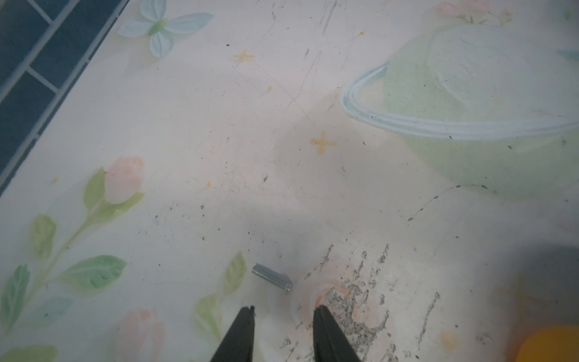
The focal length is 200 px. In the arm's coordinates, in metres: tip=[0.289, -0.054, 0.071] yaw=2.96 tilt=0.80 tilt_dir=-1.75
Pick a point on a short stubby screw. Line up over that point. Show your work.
Short stubby screw: pixel (272, 278)
Where the gripper would land: (284, 293)
Error right in the image ~ -0.009 m
Error up in the image ~ 0.011 m
Image right, in the arm's axes = (cos(yaw), sin(yaw)) = (cos(2.96), sin(2.96)) = (-0.984, 0.181)
Image up, in the arm's axes = (-sin(yaw), cos(yaw)) = (-0.181, -0.984)
Move = error right * image right + error up * image up = -0.009 * (-0.984, 0.181) + 0.011 * (-0.181, -0.984) = (0.007, -0.012) m
Target = tip + move = (0.289, -0.054) + (0.007, -0.012) = (0.296, -0.066) m
Length of the move = sqrt(0.007**2 + (-0.012)**2) = 0.014 m
Already lined up (within 0.02 m)? 0.014 < 0.02, so yes
